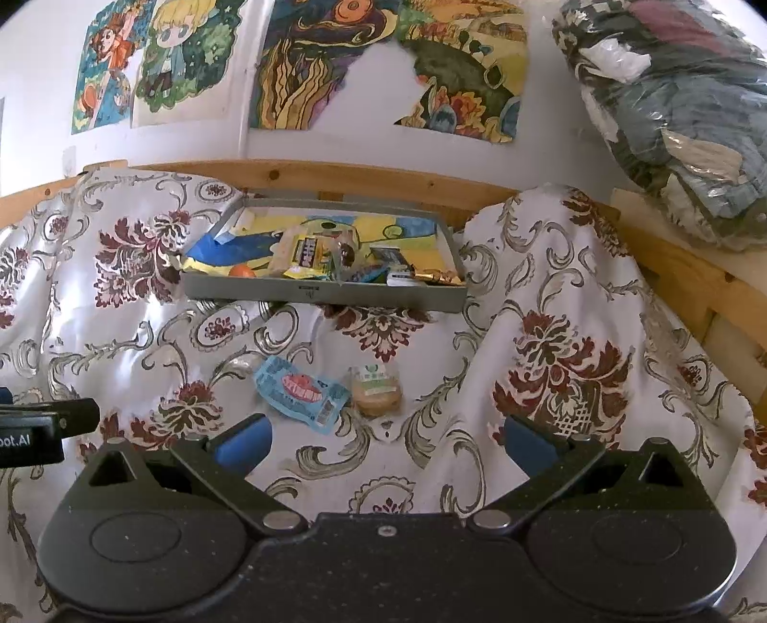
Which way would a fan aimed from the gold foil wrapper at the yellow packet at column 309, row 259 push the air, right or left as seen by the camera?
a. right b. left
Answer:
b. left
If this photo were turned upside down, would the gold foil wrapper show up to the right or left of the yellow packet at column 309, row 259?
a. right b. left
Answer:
b. left
